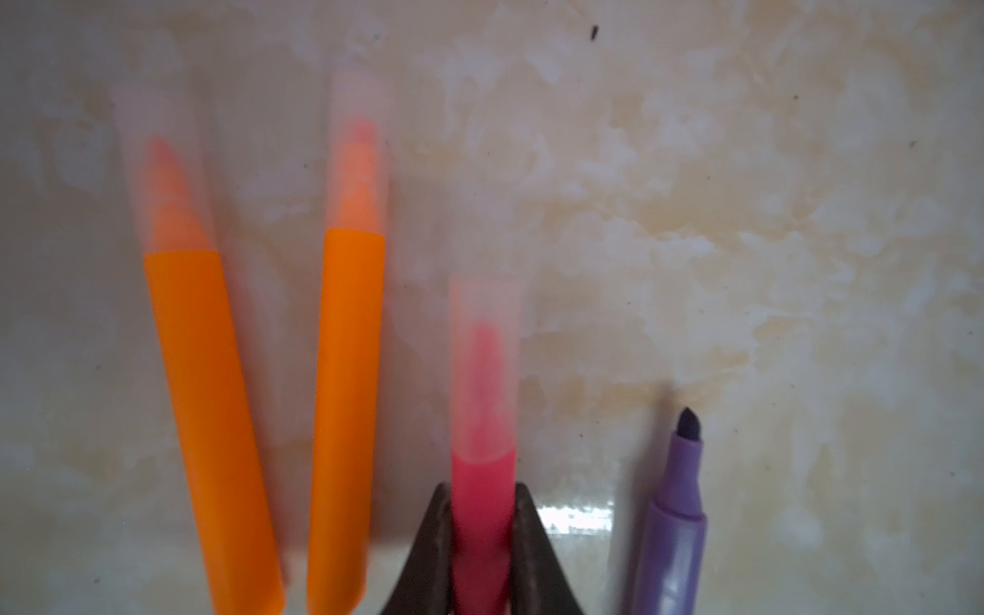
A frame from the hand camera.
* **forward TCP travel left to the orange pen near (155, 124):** 3.9 centimetres
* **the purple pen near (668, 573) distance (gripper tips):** 5.8 centimetres
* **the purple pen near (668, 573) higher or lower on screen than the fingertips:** lower
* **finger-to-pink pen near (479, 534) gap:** 1.8 centimetres
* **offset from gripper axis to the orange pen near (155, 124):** left by 8.3 centimetres, up by 8.7 centimetres
